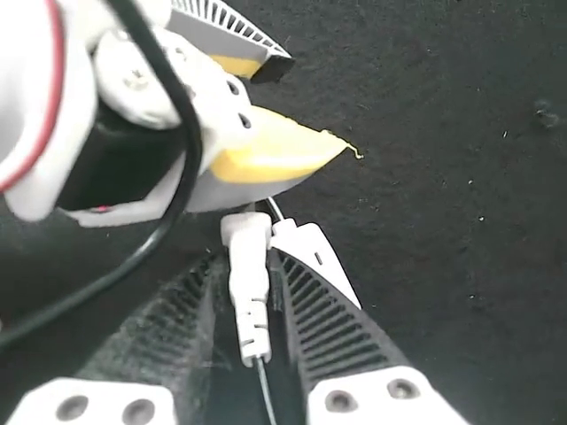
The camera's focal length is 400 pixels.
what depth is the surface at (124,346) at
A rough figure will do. ~9 cm
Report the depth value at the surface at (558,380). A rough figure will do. ~20 cm
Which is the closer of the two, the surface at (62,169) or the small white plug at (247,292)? The surface at (62,169)
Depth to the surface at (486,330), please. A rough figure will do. ~20 cm
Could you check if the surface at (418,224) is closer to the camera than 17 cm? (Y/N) N
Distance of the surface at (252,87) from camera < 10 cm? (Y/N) N
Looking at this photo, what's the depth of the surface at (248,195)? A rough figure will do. ~12 cm
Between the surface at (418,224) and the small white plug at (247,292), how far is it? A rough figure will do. ~13 cm
